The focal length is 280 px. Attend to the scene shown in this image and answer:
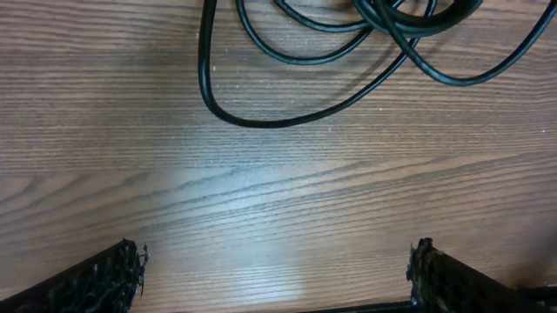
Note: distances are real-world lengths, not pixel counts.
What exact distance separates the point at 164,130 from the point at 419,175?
0.728 feet

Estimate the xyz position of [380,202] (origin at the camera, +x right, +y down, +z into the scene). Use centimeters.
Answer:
(9.6, 4.3, 26.8)

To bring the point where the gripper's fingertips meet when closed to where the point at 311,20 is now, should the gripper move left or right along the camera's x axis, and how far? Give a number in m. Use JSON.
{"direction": "right", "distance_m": 0.020}

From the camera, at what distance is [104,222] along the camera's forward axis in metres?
0.243

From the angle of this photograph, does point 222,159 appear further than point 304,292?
No

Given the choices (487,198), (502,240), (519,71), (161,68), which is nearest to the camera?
(161,68)

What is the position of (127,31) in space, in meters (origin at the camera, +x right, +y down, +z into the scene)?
(-0.095, -0.079, 0.176)

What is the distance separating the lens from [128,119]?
203 millimetres

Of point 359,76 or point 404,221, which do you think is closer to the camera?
point 359,76

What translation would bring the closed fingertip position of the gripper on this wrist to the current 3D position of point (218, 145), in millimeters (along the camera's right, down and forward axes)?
(-46, -42, 126)

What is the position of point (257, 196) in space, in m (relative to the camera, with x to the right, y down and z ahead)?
(-0.020, 0.034, 0.249)

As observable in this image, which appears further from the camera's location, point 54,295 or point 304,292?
point 304,292

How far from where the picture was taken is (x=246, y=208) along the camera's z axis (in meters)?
0.254

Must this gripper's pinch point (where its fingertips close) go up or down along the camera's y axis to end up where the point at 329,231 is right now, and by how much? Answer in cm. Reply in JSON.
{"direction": "down", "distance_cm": 4.0}

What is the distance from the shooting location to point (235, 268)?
28.9 cm

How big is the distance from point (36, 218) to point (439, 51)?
346 millimetres

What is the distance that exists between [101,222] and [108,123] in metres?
0.096

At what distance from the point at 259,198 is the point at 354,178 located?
8.6 cm

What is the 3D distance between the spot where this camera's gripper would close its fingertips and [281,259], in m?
0.208

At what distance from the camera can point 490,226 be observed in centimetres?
30.2

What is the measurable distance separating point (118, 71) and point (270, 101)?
4.08 inches

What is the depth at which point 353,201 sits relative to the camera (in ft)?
0.867

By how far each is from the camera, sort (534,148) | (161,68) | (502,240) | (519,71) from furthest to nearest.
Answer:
(502,240) > (534,148) > (519,71) > (161,68)

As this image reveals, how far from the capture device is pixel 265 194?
249mm

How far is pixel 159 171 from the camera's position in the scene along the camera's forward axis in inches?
8.89

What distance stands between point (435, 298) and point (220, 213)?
0.197 metres

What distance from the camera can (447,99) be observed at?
0.224 m
